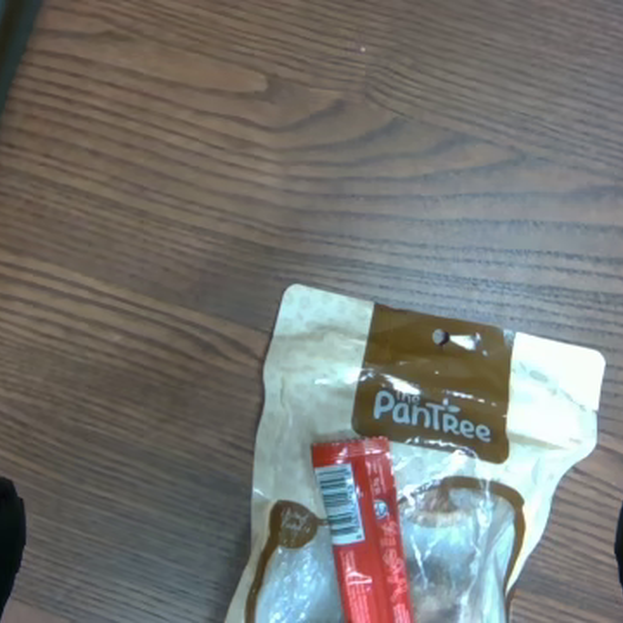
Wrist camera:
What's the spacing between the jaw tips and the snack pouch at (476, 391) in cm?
The gap is 18 cm.
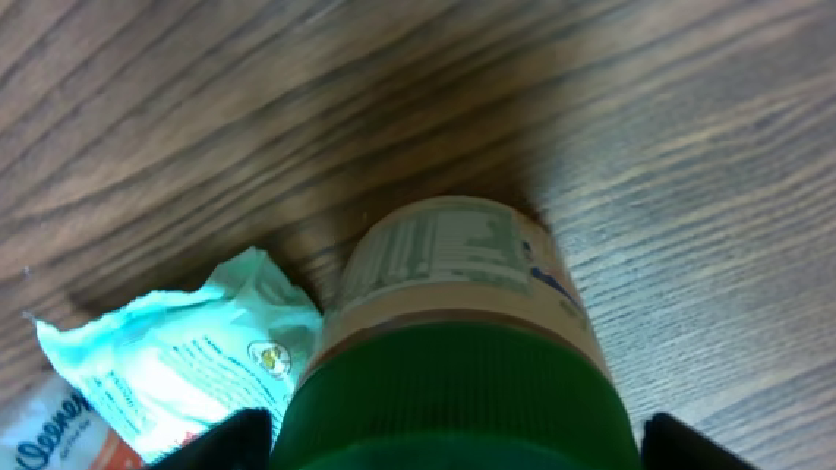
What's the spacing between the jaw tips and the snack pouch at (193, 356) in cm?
The gap is 8 cm.
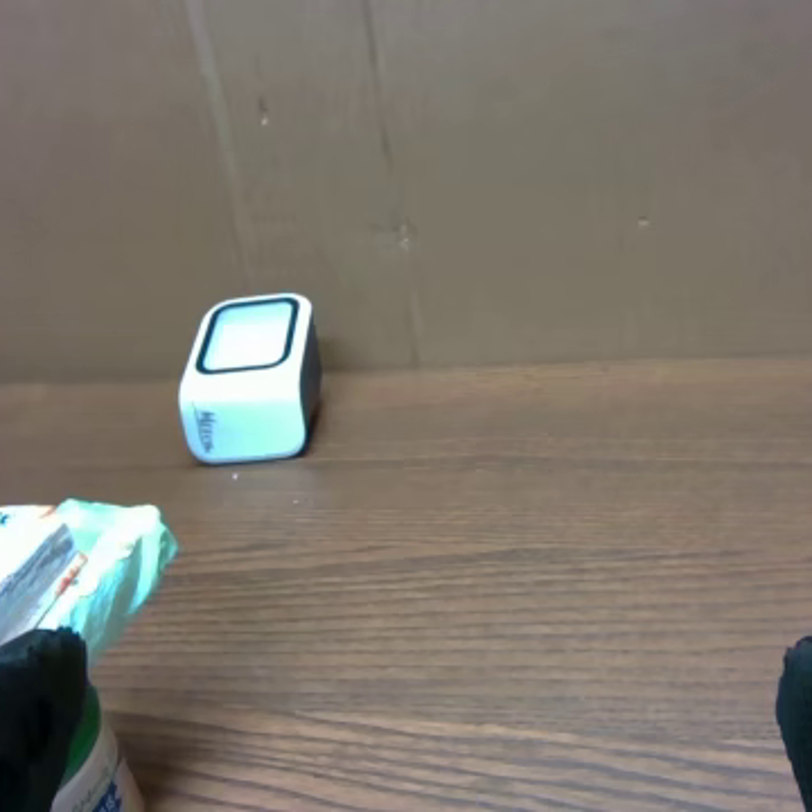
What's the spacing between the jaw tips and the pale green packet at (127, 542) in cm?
The gap is 20 cm.
